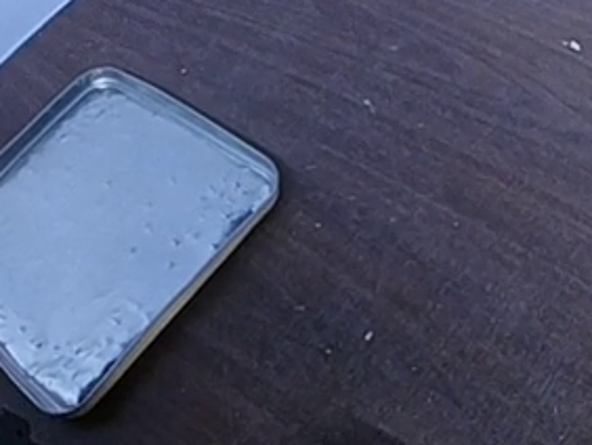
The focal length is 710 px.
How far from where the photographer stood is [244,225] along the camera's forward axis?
38.9 centimetres

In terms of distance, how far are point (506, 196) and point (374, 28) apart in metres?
0.16

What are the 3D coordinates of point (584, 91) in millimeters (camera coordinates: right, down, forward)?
(175, -83, 409)

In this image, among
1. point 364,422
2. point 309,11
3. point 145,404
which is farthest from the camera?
point 309,11

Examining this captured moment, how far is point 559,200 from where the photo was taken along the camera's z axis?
37.2 centimetres

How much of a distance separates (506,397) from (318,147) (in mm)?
182

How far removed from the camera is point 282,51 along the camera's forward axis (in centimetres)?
46.8

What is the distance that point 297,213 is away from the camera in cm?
39.8

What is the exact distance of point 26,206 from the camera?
17.18 inches

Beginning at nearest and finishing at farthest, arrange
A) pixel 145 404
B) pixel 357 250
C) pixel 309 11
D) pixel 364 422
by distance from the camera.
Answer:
pixel 364 422, pixel 145 404, pixel 357 250, pixel 309 11

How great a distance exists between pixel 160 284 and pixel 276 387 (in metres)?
0.09

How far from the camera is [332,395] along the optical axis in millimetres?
338

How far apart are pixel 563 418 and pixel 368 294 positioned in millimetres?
117

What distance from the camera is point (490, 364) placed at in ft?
1.09

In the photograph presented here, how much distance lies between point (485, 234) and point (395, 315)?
2.64 inches

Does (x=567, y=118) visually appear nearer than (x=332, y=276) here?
No

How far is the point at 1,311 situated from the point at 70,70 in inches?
7.52

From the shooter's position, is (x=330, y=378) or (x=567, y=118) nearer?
(x=330, y=378)

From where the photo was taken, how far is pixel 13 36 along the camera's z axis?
22.81 inches

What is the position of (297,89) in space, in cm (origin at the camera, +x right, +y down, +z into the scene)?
(0.0, -8.4, 44.7)

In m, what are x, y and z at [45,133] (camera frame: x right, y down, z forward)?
(-0.172, -0.062, 0.467)

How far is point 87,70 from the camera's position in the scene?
1.626 ft
